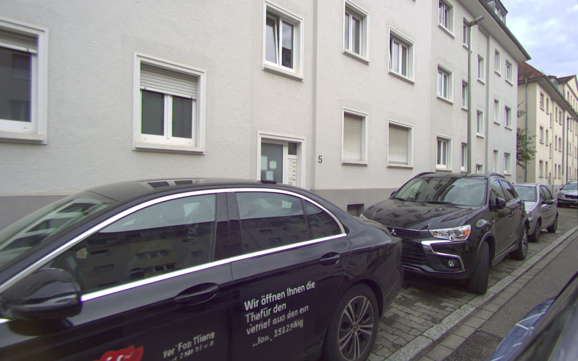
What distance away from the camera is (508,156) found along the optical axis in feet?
69.6

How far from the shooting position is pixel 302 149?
7783 millimetres

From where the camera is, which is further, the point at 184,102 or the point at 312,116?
the point at 312,116

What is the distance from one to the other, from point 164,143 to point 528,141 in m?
27.8

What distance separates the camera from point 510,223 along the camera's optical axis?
491cm

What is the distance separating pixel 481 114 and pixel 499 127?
2.36m

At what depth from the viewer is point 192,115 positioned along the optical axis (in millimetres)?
5905

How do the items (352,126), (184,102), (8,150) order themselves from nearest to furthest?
1. (8,150)
2. (184,102)
3. (352,126)

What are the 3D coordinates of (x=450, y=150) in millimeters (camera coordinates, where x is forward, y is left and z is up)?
(14337, -7932, 1218)

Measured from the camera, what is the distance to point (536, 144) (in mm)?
26386

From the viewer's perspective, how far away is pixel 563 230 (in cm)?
914

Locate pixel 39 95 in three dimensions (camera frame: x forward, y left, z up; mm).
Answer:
(4303, 3538, 1132)

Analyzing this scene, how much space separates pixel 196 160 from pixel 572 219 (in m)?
15.0

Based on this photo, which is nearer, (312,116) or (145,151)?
(145,151)

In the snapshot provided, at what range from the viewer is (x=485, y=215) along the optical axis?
163 inches

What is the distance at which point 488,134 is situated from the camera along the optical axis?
17871mm

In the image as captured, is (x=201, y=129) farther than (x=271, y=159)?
No

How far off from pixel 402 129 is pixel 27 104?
10.6 m

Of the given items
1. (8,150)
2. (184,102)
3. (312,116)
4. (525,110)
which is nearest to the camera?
(8,150)

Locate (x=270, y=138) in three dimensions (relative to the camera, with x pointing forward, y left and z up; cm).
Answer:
(725, 36, 90)

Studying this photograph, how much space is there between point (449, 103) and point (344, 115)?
8122 mm

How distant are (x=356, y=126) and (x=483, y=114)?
1278cm

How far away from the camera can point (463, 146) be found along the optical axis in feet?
51.1
